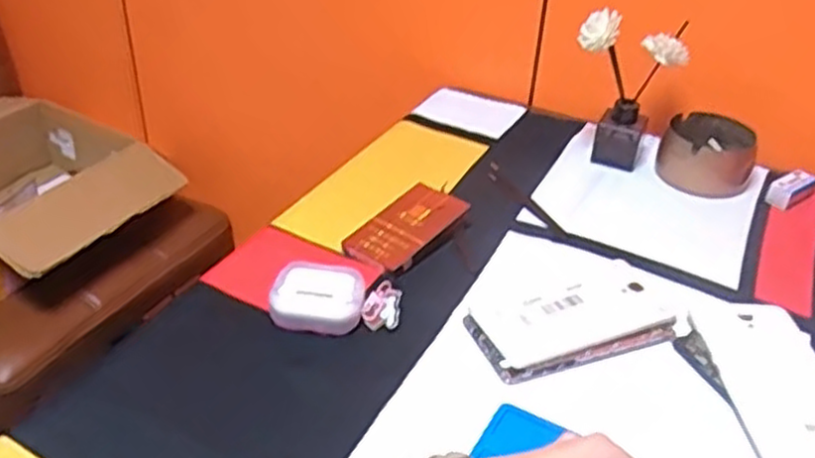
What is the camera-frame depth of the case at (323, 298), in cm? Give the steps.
Opposite edges: (268, 298), (364, 298)
Actual size across the line of sight ≈ 7.0 cm
Size in the image = 364 − 268 = 96 px
Focal length ≈ 760 px
Distance from the camera = focal length × actual size / size in the image = 760 × 7.0 / 96 = 55.4 cm
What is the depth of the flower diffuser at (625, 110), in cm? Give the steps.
Opposite edges: (616, 10), (617, 169)
Actual size across the line of sight ≈ 15.1 cm
Size in the image = √((617 − 616)² + (169 − 10)²) = 159 px
Distance from the camera = focal length × actual size / size in the image = 760 × 15.1 / 159 = 72.2 cm
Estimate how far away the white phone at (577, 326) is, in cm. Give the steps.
Opposite edges: (490, 365), (684, 311)
Actual size across the line of sight ≈ 14.7 cm
Size in the image = √((684 − 490)² + (365 − 311)²) = 201 px
Distance from the camera = focal length × actual size / size in the image = 760 × 14.7 / 201 = 55.6 cm
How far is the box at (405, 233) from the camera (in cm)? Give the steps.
Opposite edges: (365, 263), (453, 195)
Actual size across the line of sight ≈ 9.2 cm
Size in the image = √((453 − 365)² + (263 − 195)²) = 111 px
Distance from the camera = focal length × actual size / size in the image = 760 × 9.2 / 111 = 63.0 cm
